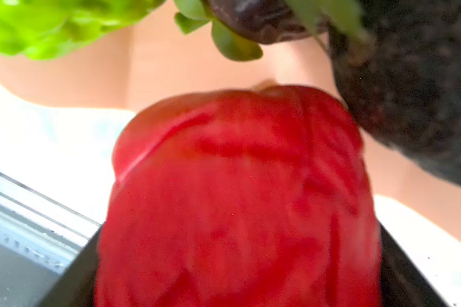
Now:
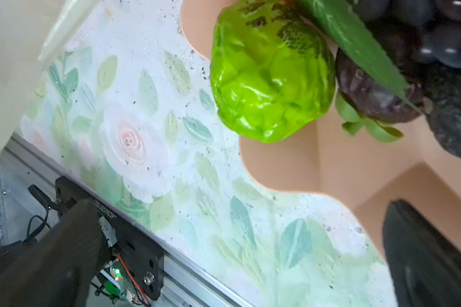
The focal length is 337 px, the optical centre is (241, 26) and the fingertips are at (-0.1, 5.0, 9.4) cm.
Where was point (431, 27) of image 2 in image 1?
out of view
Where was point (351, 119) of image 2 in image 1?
[190, 12]
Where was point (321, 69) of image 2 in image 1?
out of view
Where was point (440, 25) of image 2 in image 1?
out of view
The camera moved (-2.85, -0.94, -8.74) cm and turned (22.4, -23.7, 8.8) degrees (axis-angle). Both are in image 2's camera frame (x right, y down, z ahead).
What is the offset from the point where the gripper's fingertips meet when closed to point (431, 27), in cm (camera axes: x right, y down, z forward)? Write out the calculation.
Same point in image 1: out of view, so can't triangulate
Depth ≈ 13.2 cm
Right of the camera = (x - centre x) · depth / focal length = (431 - 241) · 13.2 / 337 = 7.4 cm
Down from the camera = (y - centre y) · depth / focal length = (27 - 26) · 13.2 / 337 = 0.0 cm
From the fingertips = (right, down, depth) - fingertips = (7.4, 0.0, 13.2) - (-0.1, 5.0, 9.4) = (7.5, -5.0, 3.8) cm
Between the fingers? no
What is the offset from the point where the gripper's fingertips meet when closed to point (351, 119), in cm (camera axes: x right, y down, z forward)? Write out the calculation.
Same point in image 1: (190, 12)
Lens distortion: small, but non-square pixels can throw off triangulation
Depth ≈ 18.8 cm
Right of the camera ≈ 6.2 cm
Down from the camera ≈ 4.8 cm
From the fingertips = (right, down, depth) - fingertips = (6.2, 4.8, 18.8) - (-0.1, 5.0, 9.4) = (6.3, -0.2, 9.4) cm
Between the fingers? no
